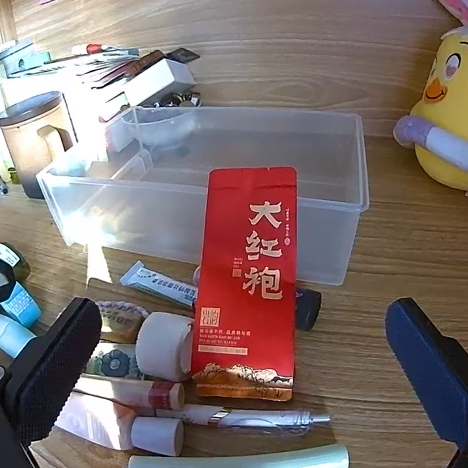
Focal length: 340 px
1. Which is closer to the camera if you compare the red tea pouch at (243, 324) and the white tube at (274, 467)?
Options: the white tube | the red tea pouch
the white tube
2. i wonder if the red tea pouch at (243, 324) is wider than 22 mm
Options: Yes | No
Yes
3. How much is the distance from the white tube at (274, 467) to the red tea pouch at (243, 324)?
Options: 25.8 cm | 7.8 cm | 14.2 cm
7.8 cm
